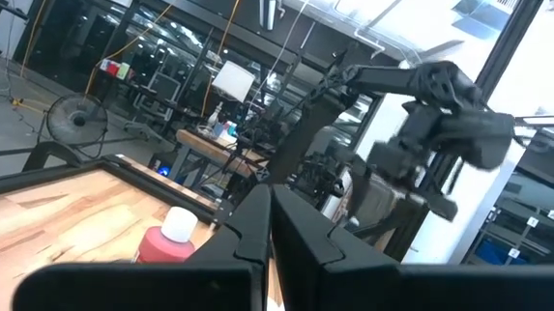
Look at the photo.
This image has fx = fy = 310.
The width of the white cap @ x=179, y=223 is 2.7 cm.
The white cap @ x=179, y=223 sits 27.4 cm from the camera.
